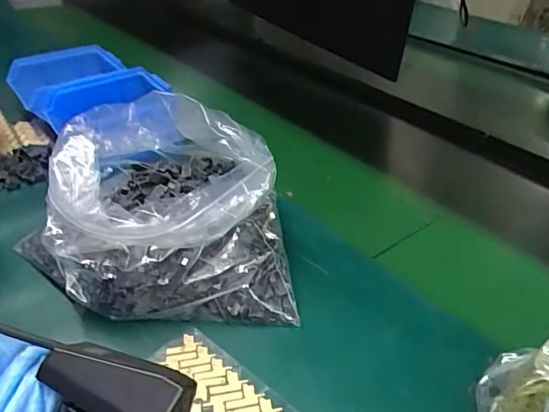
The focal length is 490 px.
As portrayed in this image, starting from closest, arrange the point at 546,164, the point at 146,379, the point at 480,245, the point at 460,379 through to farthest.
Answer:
the point at 146,379 < the point at 460,379 < the point at 480,245 < the point at 546,164

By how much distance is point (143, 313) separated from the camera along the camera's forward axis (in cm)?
39.7

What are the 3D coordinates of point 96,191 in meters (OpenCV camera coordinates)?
(-0.140, -0.011, 0.401)

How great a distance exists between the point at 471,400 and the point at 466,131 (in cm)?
45.8

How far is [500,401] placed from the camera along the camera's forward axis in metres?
0.282

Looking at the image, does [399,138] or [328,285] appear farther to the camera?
[399,138]

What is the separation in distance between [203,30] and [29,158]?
0.613 meters

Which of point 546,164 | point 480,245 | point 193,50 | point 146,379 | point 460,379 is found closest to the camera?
point 146,379

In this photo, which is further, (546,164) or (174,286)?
(546,164)

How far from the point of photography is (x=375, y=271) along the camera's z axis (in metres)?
0.436

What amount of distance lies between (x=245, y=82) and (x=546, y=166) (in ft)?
1.793

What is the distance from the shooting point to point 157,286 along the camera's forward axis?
1.307 feet

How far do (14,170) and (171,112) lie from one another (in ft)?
0.696

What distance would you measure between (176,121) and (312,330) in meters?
0.239

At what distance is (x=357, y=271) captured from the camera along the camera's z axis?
437 mm

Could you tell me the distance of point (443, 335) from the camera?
37.5 centimetres

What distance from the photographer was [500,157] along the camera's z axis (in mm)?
630

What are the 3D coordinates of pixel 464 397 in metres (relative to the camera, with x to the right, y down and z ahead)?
(0.133, 0.134, 0.336)

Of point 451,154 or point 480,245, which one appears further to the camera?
point 451,154

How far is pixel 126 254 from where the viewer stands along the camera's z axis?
0.389m

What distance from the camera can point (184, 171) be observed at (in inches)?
18.62

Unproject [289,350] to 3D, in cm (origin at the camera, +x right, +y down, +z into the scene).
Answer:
(1.2, 11.2, 38.5)

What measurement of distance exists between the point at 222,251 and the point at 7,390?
0.186 metres
